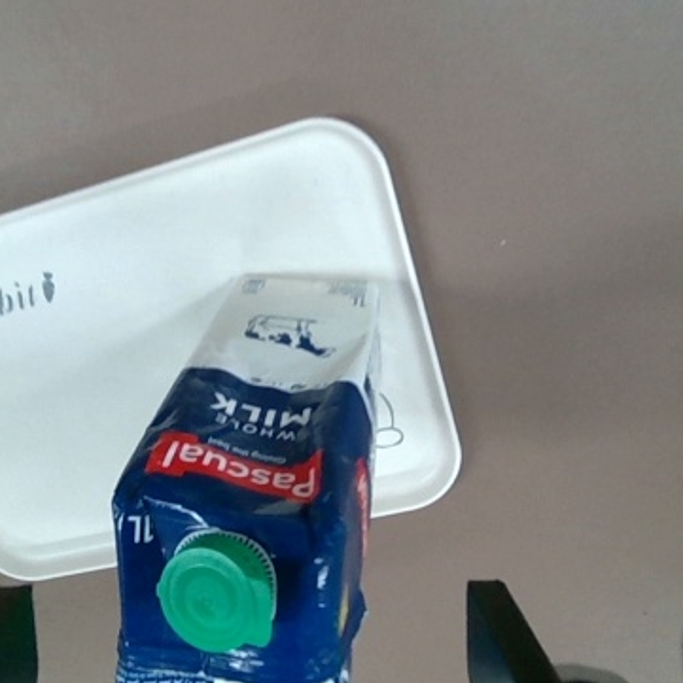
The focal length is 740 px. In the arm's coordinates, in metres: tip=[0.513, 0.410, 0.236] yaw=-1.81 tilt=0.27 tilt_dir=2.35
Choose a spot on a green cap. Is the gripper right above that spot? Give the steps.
Green cap: at (216, 581)
Spot straight below the gripper: (309, 393)
Gap right in the picture ≈ -0.016 m
Gap up in the picture ≈ -0.019 m
Picture right, in the arm's axes = (cos(yaw), sin(yaw)) = (cos(-1.81), sin(-1.81)) = (-0.237, -0.972)
Picture up, in the arm's axes = (-sin(yaw), cos(yaw)) = (0.972, -0.237)
Move = gap right × picture right + gap up × picture up = -0.016 × (-0.237, -0.972) + (-0.019) × (0.972, -0.237) = (-0.015, 0.020) m
New position = tip + move = (0.513, 0.410) + (-0.015, 0.020) = (0.498, 0.430) m
Distance to move = √((-0.015)² + 0.020²) = 0.025 m
Lined up (within 0.02 m)? 0.025 ≥ 0.02, so no
